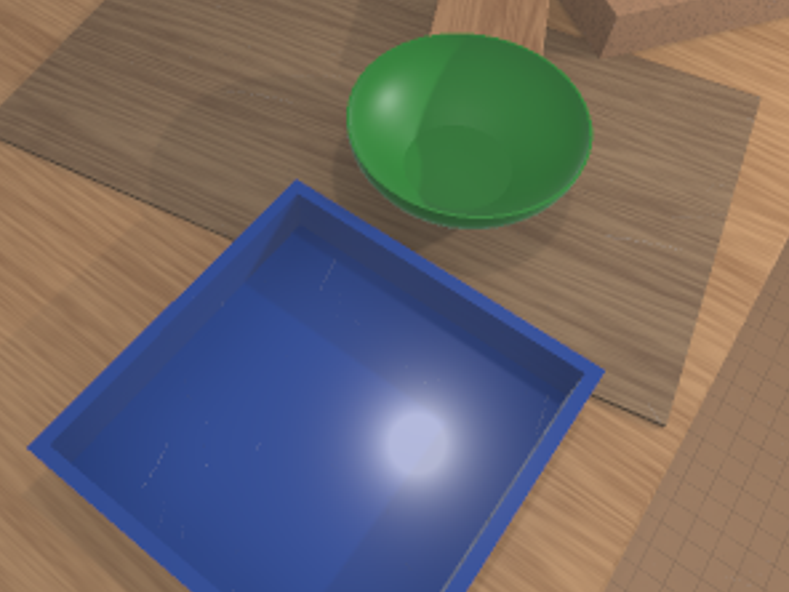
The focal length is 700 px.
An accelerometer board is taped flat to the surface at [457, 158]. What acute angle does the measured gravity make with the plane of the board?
~90°

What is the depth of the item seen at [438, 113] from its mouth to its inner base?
~0.034 metres

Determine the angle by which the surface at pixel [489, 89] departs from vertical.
~47°

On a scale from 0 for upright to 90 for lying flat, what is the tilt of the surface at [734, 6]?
~0°

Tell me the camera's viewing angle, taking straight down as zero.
~30°

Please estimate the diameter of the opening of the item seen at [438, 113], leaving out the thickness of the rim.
~0.114 metres

